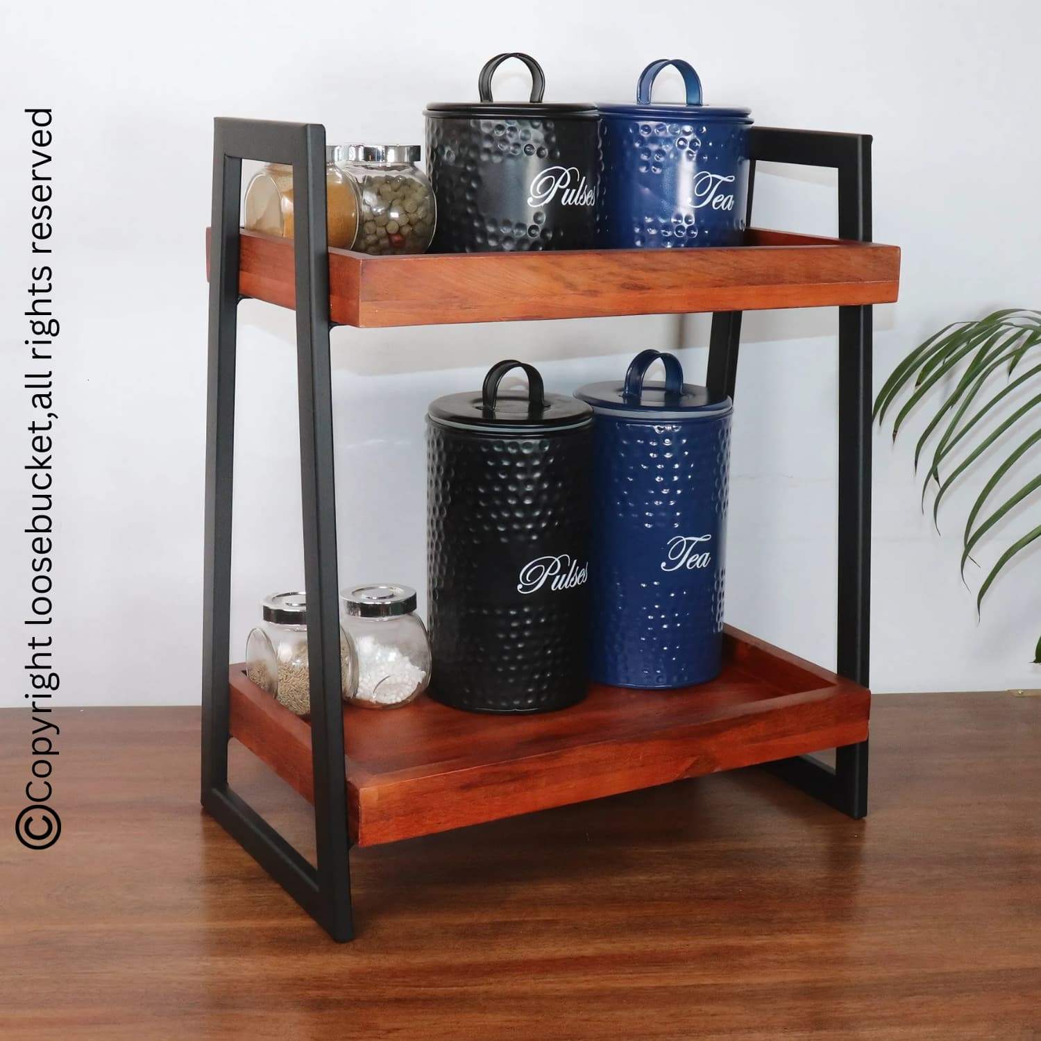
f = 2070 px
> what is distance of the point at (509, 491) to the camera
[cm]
127.3
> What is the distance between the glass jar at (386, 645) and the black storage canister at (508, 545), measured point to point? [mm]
112
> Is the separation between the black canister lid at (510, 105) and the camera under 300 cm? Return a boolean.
True
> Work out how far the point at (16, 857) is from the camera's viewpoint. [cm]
129.3
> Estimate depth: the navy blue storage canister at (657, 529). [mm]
1349
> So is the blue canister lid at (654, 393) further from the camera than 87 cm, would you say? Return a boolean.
True
